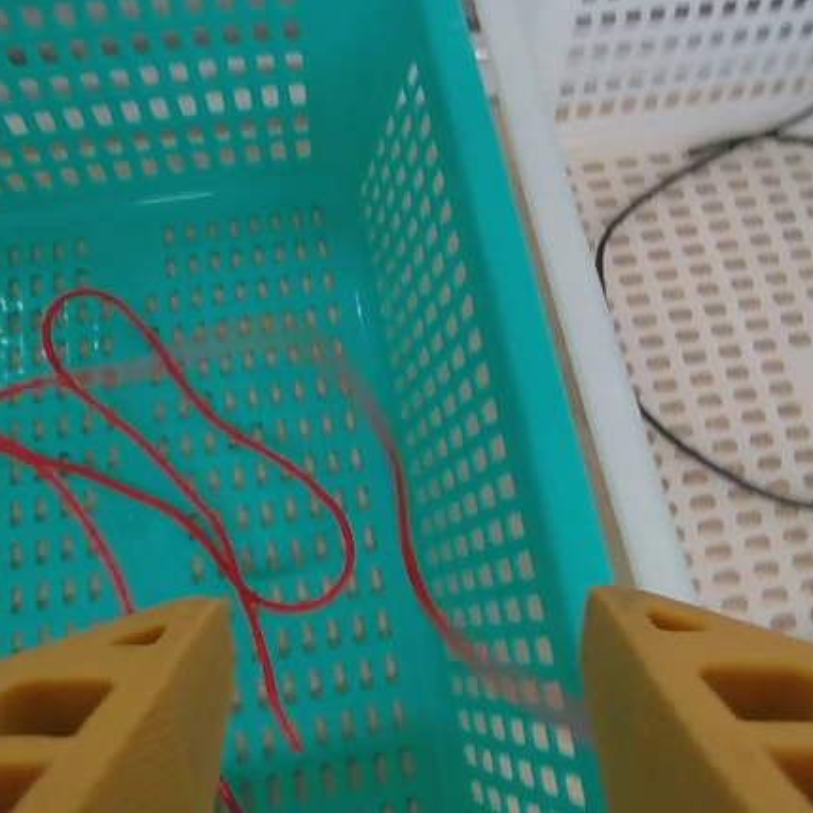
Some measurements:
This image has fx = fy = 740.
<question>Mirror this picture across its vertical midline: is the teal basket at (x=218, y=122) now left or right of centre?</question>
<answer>Right.</answer>
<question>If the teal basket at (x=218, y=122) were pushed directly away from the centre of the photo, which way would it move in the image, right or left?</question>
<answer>Left.</answer>
